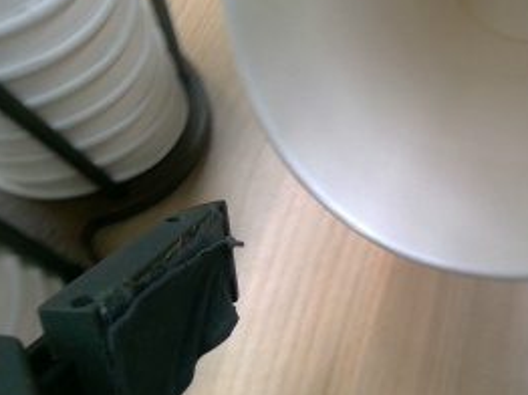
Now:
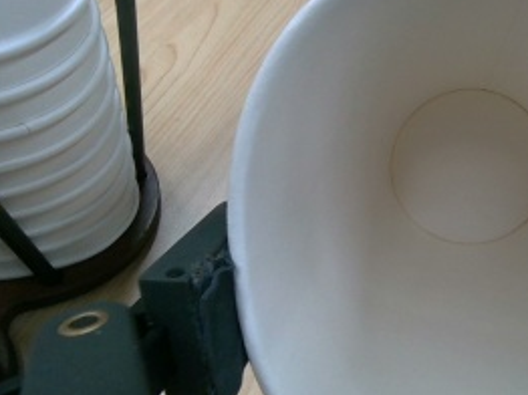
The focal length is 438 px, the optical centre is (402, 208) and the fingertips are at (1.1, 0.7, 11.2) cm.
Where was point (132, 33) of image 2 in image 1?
out of view
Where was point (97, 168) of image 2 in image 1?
[129, 66]
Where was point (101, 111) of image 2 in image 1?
out of view
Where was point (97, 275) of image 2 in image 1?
[162, 185]
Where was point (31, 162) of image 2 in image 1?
[53, 59]
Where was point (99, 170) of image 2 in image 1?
[132, 68]
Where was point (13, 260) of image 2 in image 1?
[73, 177]
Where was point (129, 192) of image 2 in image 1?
[173, 94]
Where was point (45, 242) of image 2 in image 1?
[99, 155]
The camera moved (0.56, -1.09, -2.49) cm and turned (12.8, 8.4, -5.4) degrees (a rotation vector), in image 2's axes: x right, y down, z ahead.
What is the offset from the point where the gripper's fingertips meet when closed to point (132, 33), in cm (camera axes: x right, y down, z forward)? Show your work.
In image 1: out of view, so can't triangulate
Depth by eye ≈ 16.8 cm
Right of the camera ≈ -10.5 cm
Down from the camera ≈ -6.8 cm
Offset = (right, down, depth) - fingertips = (-10.5, -6.8, 16.8) - (1.1, 0.7, 11.2) = (-11.6, -7.5, 5.6) cm
Between the fingers? no
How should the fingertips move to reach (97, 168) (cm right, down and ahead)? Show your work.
In image 1: (129, 66)
Lens distortion: small
Corrected for the turn = (129, 66) rotated by (-12.8, -8.4, 5.4) degrees = (61, 130)
Parallax in y = 130 - 168 = -38 px
Pixels from centre = 130 - 208 = -78 px
Depth = (focal length * move down - pixels from centre * move ahead) / parallax = (438 * (-1.09) - (-78) * (-2.49)) / (-38) = (-477.42 - 194.22) / (-38) = -671.64 / (-38) = 17.7 cm
Right of the camera ≈ -12.5 cm
Down from the camera ≈ -1.7 cm
Offset = (right, down, depth) - fingertips = (-12.5, -1.7, 17.7) - (1.1, 0.7, 11.2) = (-13.6, -2.4, 6.5) cm
Between the fingers? no
